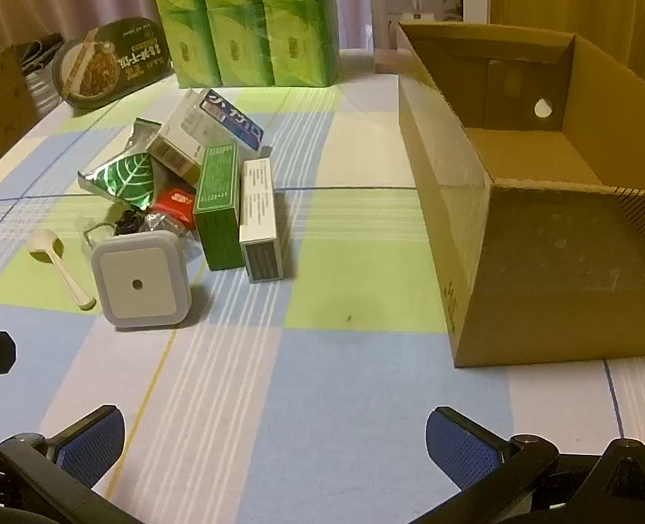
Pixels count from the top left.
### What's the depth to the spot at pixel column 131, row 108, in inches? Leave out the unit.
25.4

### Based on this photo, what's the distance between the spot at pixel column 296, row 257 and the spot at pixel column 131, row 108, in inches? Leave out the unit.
18.0

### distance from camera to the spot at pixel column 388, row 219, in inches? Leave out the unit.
15.5

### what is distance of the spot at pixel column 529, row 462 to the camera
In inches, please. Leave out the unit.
3.1

